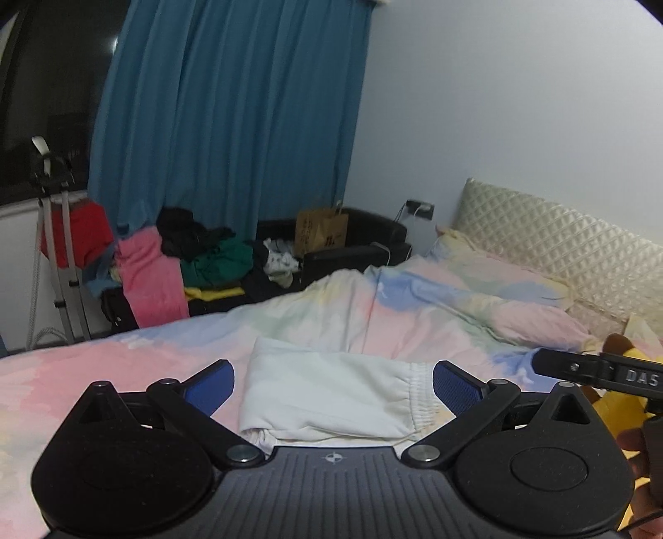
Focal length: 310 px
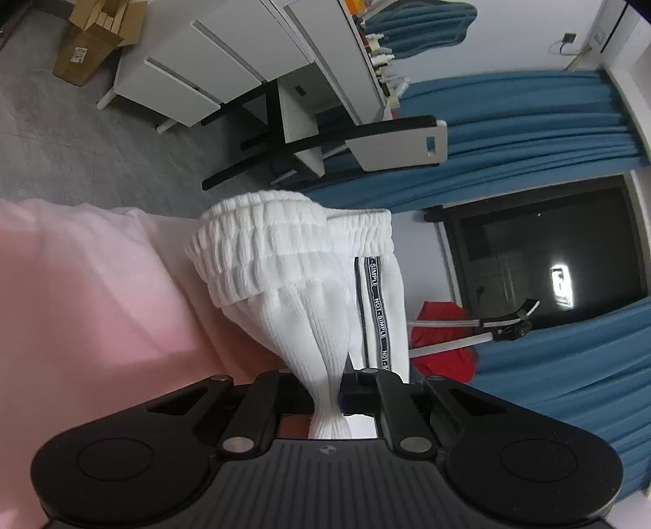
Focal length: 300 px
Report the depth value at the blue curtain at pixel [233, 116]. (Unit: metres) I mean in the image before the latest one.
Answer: 1.60m.
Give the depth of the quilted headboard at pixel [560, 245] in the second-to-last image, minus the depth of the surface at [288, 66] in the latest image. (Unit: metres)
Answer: 0.34m.
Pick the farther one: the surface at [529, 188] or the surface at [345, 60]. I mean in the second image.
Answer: The surface at [529, 188].
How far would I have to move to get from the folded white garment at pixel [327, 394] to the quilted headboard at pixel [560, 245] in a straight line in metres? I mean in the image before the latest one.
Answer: 1.26m.
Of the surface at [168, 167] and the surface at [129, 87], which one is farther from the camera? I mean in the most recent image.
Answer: The surface at [168, 167].
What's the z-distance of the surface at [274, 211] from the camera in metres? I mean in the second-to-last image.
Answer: 2.04m.
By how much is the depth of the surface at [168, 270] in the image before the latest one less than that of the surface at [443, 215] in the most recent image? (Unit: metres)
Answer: 0.49m.
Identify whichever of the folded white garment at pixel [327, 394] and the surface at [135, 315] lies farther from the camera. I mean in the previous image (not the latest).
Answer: The surface at [135, 315].
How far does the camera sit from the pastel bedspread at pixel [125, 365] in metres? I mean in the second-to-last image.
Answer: 0.54m.
